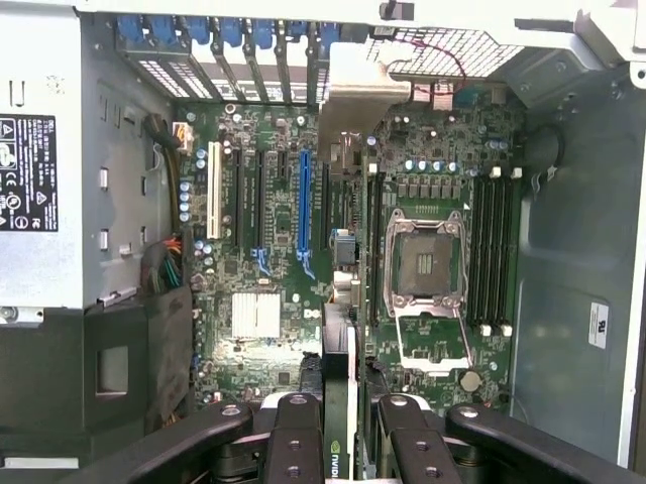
Nearer to camera: the gpu @ 341,353, or the empty CPU socket @ 425,263?
A. the gpu
B. the empty CPU socket
-> A. the gpu
Distance of point 518,187 from the lens?
A. 18.0 centimeters
B. 37.4 centimeters
-> B. 37.4 centimeters
How far would I have to move to get from the gpu @ 341,353 to the empty CPU socket @ 425,263 in a straight line?
A. 26.2 centimeters
B. 16.2 centimeters
-> A. 26.2 centimeters
From the camera's point of view, is point 548,296 or point 607,192 farther away?
A. point 548,296
B. point 607,192
-> A. point 548,296
Point 253,460 and point 282,231: which one is nearer to the camera?
A. point 253,460
B. point 282,231
-> A. point 253,460
Tell me how far into the scene point 618,446 sits, measured from the camera.
A. 24.3 centimeters
B. 12.9 centimeters
C. 6.9 centimeters
D. 45.7 centimeters
-> A. 24.3 centimeters
From where this photo was taken, how far away is point 557,129?
A. 122.4 centimeters
B. 62.9 centimeters
C. 32.3 centimeters
-> C. 32.3 centimeters
